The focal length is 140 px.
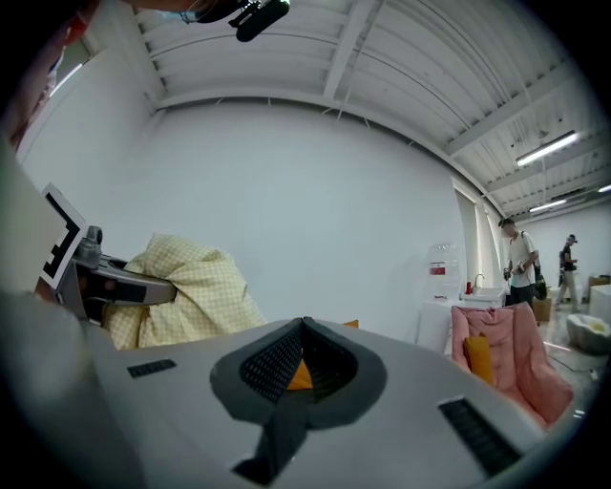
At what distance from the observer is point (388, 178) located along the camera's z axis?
1.17 meters

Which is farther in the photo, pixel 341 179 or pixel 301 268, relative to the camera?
pixel 341 179

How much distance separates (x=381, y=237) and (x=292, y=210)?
2.320 ft

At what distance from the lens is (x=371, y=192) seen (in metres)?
1.10

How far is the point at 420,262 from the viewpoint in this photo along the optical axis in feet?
3.62

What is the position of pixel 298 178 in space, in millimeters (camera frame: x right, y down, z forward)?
(-53, -487, 994)

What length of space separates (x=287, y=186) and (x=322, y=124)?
2.591 feet

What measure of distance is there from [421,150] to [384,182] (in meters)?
1.09

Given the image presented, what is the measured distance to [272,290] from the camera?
855 mm

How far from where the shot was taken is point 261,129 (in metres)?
1.00

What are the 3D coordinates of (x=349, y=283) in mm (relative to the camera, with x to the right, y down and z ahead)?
(304, 262, 952)

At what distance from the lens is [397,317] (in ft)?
3.25

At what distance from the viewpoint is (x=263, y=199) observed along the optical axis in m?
0.93

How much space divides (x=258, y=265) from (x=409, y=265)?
119.1 cm

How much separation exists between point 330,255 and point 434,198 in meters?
1.48

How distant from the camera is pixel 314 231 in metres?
0.96

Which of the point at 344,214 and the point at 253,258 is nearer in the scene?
the point at 253,258

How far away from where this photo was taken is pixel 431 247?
95.1cm

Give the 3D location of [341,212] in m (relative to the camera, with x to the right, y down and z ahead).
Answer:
(0.258, -0.236, 1.016)

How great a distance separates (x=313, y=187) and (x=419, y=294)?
1.29m

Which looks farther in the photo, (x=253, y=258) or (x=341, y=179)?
(x=341, y=179)
